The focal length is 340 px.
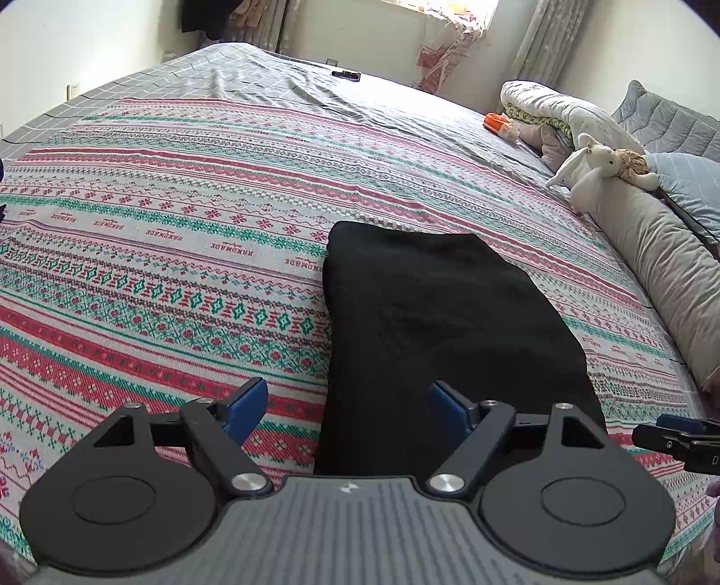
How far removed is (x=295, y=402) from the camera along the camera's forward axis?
0.673ft

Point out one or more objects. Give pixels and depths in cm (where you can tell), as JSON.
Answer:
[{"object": "long grey bolster", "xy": [653, 266]}, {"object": "patterned bedspread", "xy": [158, 252], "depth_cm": 25.8}, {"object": "orange packet", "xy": [497, 124], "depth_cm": 104.6}, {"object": "dark remote", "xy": [347, 74], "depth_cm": 108.9}, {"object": "white plush rabbit", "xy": [594, 167], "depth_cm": 63.6}, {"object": "rolled quilt", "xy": [554, 108], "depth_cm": 87.4}]

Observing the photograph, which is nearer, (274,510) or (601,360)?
(274,510)

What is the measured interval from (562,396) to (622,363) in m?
0.226

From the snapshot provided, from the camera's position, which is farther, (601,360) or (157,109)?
(157,109)

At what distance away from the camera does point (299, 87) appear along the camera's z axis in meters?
0.749

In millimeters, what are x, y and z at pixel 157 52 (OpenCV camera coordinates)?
(-1170, -1555, 1341)

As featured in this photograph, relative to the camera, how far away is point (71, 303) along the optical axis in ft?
0.650

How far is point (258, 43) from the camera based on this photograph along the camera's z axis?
5.656ft

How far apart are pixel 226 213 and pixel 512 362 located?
11.52 inches

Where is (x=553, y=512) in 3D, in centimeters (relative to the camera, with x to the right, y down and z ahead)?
(3.9, 3.9, 4.7)

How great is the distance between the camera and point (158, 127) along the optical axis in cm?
43.8

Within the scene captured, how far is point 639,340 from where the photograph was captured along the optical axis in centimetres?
38.7

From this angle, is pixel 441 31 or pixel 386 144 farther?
pixel 441 31

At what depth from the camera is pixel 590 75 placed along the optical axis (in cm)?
140.3

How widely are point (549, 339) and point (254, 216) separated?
0.299 metres

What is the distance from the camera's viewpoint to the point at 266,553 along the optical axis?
1.69 inches

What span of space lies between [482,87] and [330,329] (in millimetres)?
2485
